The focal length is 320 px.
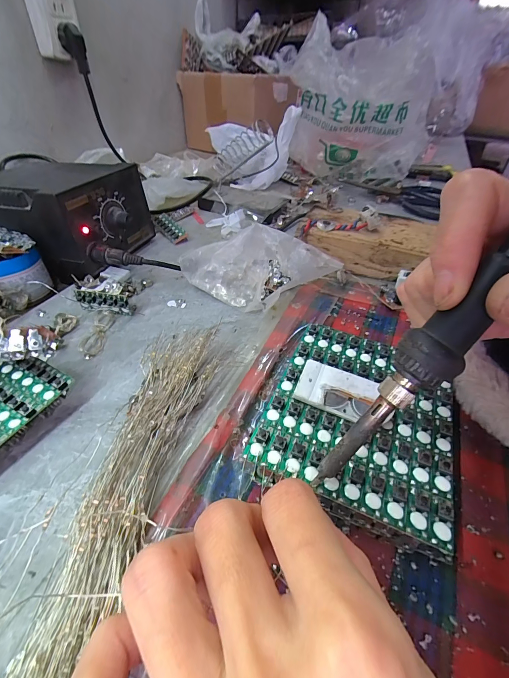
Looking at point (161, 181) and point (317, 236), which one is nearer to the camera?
point (317, 236)

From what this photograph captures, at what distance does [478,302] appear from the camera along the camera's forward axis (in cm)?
11.2

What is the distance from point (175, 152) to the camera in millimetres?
704

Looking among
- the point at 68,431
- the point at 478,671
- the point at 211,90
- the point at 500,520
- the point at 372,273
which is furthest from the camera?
the point at 211,90

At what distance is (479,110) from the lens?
117.5cm

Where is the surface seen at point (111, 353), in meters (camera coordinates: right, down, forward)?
(-0.111, 0.012, 0.246)

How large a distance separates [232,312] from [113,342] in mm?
103

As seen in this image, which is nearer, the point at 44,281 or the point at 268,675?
the point at 268,675

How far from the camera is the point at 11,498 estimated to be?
0.166 metres

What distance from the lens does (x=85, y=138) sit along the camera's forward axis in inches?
20.70

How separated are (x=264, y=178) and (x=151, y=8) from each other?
14.00 inches

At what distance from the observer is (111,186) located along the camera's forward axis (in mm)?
311

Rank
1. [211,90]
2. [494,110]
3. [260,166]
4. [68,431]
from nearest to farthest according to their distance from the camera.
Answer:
[68,431], [260,166], [211,90], [494,110]

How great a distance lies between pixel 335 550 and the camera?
8.0 cm

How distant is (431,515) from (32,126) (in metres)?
0.624

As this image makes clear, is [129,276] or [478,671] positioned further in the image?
[129,276]

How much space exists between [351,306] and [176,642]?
0.887ft

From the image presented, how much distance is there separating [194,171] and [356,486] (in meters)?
0.544

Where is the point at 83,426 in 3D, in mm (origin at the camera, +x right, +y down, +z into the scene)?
(-107, 54, 199)

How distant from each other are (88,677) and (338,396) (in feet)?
0.456

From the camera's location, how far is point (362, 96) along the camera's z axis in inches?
18.12

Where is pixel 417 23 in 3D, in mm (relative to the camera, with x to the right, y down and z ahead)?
(514, -997, 1008)

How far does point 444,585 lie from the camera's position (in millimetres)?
143
